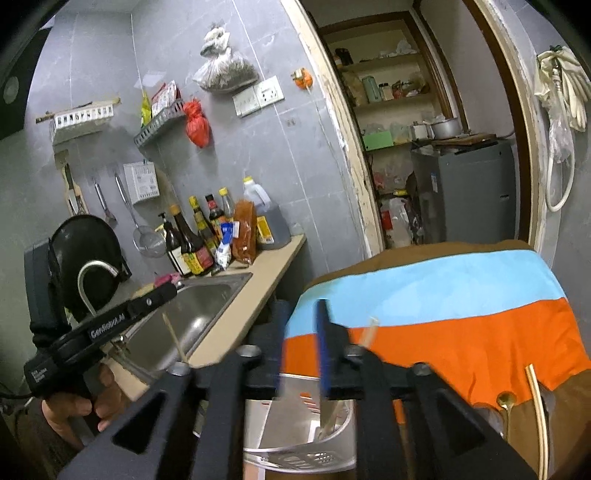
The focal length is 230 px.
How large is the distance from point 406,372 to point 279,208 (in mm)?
697

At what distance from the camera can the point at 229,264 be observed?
772mm

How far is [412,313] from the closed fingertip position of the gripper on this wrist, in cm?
26.1

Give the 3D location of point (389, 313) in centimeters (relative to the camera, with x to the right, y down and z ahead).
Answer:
(14.5, 10.2, 32.6)

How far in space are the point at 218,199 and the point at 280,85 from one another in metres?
0.486

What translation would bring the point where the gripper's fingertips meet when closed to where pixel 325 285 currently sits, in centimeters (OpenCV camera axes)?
(5.7, 3.9, 33.6)

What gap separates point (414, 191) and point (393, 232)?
34.3 centimetres

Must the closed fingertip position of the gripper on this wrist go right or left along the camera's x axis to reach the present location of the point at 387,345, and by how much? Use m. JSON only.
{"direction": "right", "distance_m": 0.124}

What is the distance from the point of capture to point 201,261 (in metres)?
0.737

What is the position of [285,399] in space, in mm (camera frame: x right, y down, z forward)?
(-11, 142, 179)

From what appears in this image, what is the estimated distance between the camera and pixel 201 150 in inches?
29.94

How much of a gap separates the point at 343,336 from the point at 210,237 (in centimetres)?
80.0

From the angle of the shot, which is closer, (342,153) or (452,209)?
(342,153)

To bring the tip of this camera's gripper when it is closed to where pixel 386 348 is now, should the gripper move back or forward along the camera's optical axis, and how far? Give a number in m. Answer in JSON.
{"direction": "forward", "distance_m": 0.146}

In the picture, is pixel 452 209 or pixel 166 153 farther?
pixel 452 209

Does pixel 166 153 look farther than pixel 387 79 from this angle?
No

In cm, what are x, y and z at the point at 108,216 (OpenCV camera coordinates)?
(-67.5, -11.5, 60.0)

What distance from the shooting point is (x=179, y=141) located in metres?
0.765

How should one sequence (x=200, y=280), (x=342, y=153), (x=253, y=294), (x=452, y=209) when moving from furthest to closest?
(x=452, y=209)
(x=200, y=280)
(x=342, y=153)
(x=253, y=294)

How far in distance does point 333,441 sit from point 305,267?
2.499ft

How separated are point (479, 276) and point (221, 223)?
2.638 ft

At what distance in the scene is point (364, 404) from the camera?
53 millimetres

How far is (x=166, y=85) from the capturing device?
0.633 m

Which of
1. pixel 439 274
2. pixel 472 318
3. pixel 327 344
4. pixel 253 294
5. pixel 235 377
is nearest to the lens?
pixel 235 377

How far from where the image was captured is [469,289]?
11.54 inches

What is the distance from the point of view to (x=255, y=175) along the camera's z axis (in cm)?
75.0

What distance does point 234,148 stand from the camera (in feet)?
2.370
